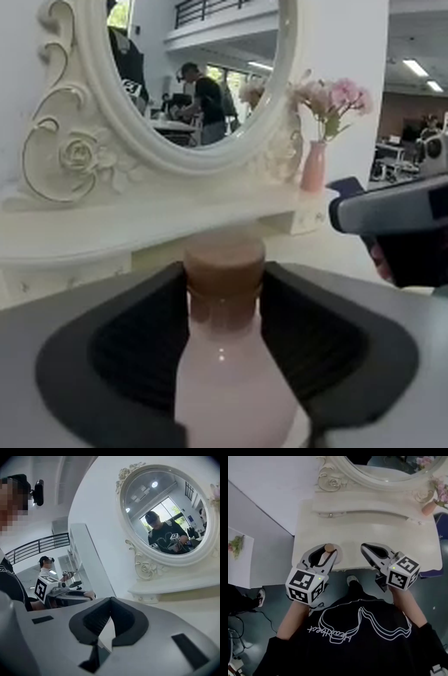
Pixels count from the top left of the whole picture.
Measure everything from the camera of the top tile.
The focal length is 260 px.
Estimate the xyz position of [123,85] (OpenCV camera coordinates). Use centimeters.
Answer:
(-15.8, -20.7, 34.6)

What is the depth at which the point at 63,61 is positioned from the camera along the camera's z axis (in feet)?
0.92

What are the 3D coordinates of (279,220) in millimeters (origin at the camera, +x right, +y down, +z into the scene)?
(134, -6, 642)

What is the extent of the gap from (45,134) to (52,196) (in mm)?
98

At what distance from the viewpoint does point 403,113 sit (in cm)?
519.0

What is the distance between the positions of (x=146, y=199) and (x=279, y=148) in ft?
1.20

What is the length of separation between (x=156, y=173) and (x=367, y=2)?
3.423 ft

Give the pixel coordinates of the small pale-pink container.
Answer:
[229, 390]

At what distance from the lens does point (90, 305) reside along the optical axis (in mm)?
75

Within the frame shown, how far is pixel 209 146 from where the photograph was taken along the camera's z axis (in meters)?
0.53

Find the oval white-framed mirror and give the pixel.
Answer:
(196, 18)

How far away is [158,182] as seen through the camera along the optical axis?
479 millimetres

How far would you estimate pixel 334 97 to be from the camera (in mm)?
497

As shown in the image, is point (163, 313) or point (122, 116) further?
point (122, 116)

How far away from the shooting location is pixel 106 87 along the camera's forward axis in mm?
328

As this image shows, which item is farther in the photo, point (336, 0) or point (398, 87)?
point (398, 87)

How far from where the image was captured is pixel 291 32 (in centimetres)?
51.2

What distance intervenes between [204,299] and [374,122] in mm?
1285

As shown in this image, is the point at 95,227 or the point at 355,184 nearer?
the point at 95,227
